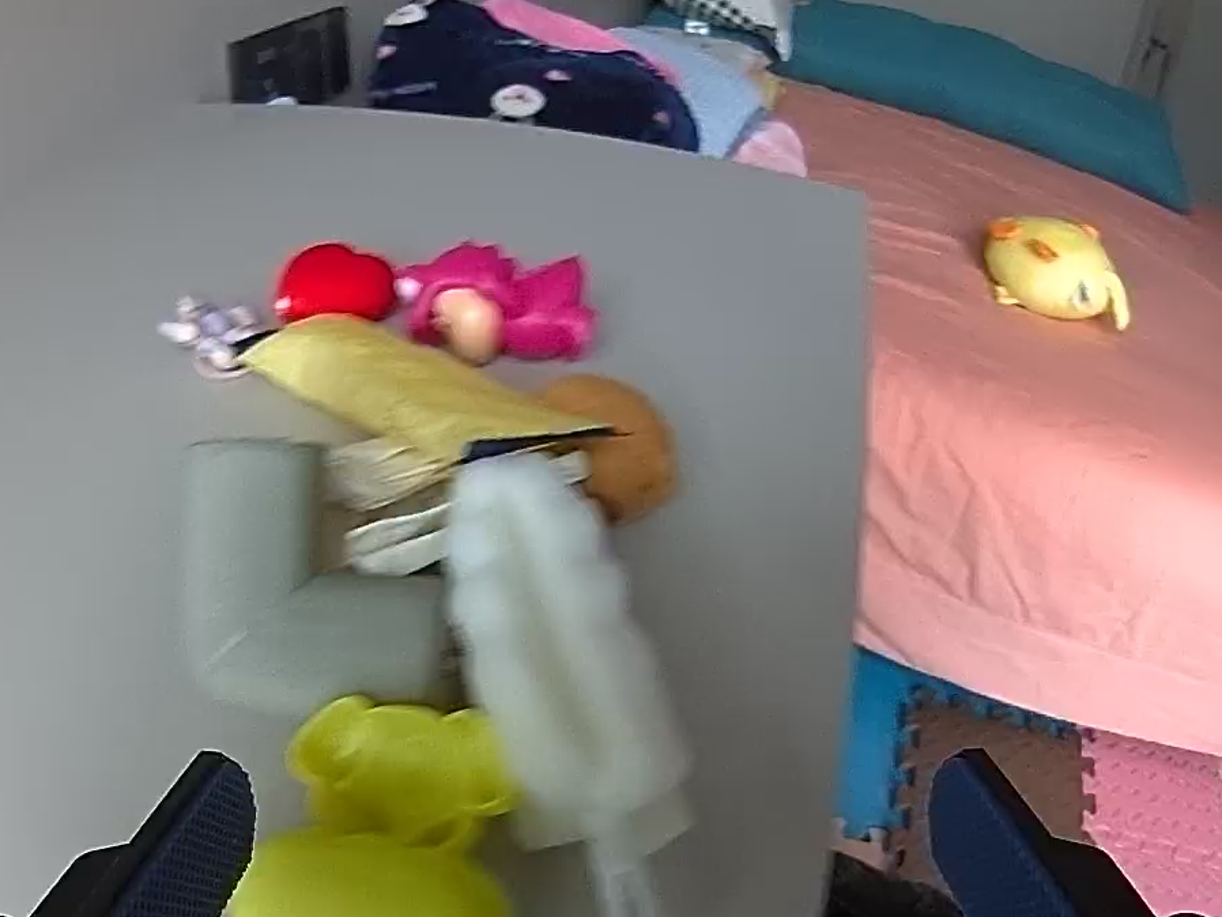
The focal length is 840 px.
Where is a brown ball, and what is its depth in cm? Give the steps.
Position in the image: (626, 457)
Endpoints: (577, 374), (656, 508)
Size in the image = sqrt((656 - 577)^2 + (508 - 374)^2) = 156 px
True size ≈ 4.5 cm
Depth = focal length * true size / size in the image = 840 * 4.5 / 156 = 24.2 cm
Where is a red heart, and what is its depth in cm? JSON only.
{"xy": [332, 279], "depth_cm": 28.9}
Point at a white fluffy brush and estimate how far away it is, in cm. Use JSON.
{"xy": [562, 661], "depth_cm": 15.9}
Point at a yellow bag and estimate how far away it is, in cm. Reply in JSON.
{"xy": [400, 389], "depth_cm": 21.3}
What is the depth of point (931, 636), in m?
1.019
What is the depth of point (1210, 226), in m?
1.546
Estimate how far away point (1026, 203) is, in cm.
132.6
